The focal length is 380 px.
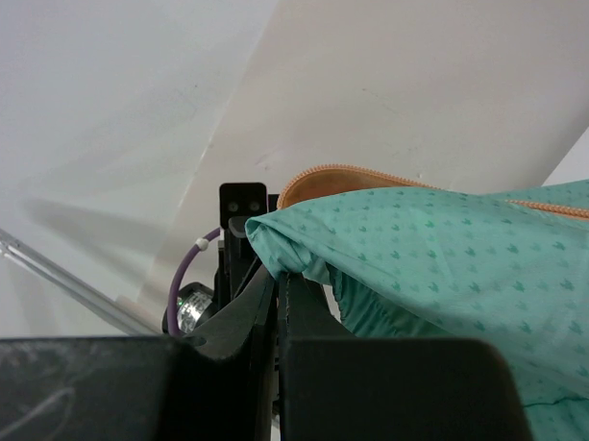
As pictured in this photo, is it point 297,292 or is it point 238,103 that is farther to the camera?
point 238,103

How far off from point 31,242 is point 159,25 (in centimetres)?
59.6

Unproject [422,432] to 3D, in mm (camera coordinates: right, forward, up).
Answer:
(10, 29, -16)

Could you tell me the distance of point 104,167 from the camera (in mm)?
821

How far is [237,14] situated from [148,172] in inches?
14.30

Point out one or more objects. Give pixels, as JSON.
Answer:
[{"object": "teal fabric", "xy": [429, 246]}]

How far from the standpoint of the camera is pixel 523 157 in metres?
0.66

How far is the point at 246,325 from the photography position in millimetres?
85

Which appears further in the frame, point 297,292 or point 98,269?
point 98,269

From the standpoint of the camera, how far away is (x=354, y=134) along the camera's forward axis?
701mm

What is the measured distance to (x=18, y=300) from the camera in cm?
86.8

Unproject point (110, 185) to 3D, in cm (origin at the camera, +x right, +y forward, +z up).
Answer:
(-40.3, 83.0, 7.6)

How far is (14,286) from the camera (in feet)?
2.81

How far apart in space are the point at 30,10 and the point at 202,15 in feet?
1.19

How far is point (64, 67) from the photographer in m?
0.78

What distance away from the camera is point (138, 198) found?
0.83 m

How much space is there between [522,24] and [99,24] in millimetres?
769
